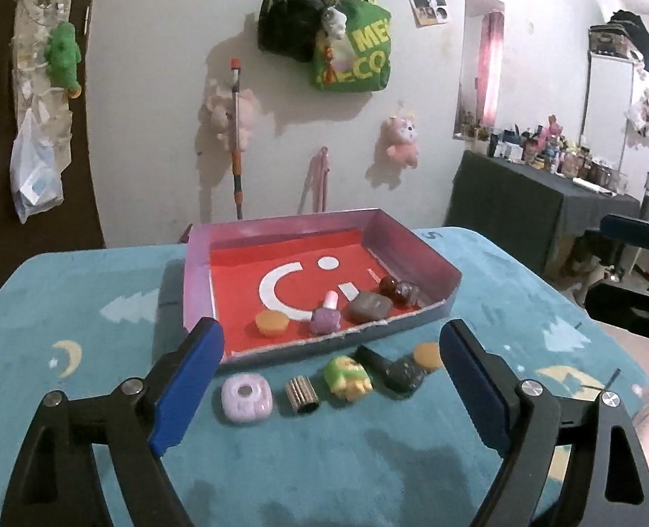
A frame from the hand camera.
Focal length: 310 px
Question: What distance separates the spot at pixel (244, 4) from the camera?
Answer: about 883 millimetres

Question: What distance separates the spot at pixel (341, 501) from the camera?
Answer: about 189 millimetres

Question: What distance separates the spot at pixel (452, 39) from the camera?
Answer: about 1136 millimetres

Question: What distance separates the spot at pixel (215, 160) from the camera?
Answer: about 1203 millimetres

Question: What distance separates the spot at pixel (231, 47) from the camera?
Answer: about 972 millimetres

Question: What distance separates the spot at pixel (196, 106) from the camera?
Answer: about 1064 millimetres

